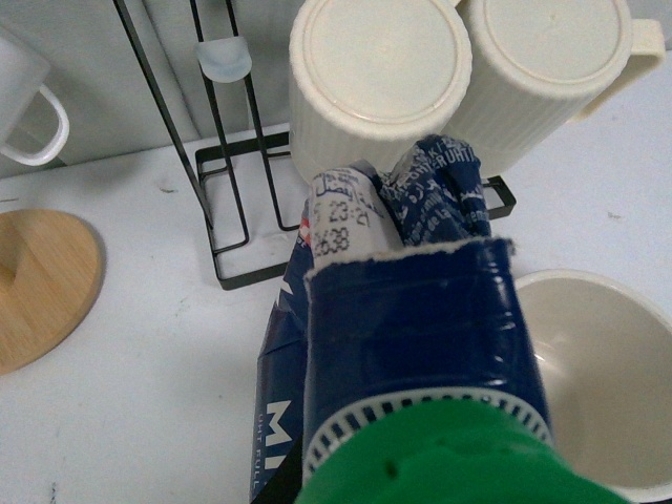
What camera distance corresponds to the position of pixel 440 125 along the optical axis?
16.9 centimetres

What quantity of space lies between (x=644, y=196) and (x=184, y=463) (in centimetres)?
39.1

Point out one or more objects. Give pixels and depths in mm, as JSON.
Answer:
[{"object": "round wooden coaster", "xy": [42, 285], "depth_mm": 272}, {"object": "small white mug", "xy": [26, 100], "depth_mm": 203}, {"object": "green cap", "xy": [441, 457], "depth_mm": 46}]

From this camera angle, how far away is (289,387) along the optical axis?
0.373 ft

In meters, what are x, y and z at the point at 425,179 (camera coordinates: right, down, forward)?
(0.014, -0.012, 0.063)

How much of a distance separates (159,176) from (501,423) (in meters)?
0.344

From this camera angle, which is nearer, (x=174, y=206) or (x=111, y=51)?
(x=111, y=51)

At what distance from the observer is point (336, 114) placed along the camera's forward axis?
0.161 meters

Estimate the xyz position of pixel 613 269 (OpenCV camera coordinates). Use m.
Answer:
(0.203, 0.008, 0.304)

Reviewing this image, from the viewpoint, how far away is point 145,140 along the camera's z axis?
339mm

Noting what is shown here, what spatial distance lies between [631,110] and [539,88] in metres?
0.304

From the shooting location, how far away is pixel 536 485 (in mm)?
41

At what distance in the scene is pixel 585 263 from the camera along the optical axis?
1.006ft

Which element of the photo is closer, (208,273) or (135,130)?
(208,273)

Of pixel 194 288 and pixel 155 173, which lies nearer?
pixel 194 288

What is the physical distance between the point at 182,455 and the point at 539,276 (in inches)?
8.25

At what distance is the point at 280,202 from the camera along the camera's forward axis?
12.71 inches

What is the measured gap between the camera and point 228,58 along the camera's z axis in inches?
6.30
